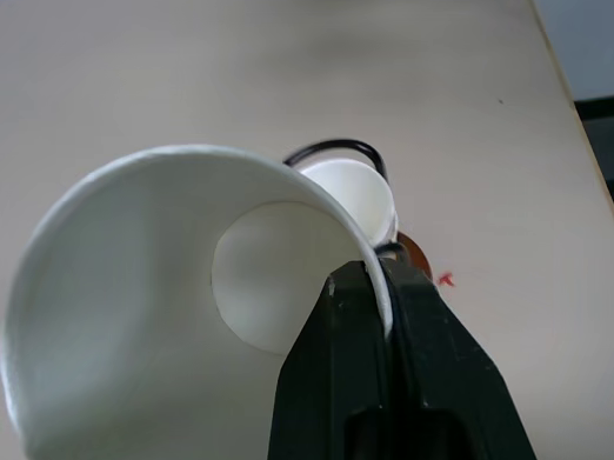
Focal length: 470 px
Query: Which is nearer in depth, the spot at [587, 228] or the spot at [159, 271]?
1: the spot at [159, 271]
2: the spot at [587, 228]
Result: 1: the spot at [159, 271]
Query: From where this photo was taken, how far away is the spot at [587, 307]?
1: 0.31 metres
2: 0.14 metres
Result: 1: 0.31 metres
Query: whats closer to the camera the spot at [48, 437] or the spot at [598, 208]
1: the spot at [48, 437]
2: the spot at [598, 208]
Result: 1: the spot at [48, 437]
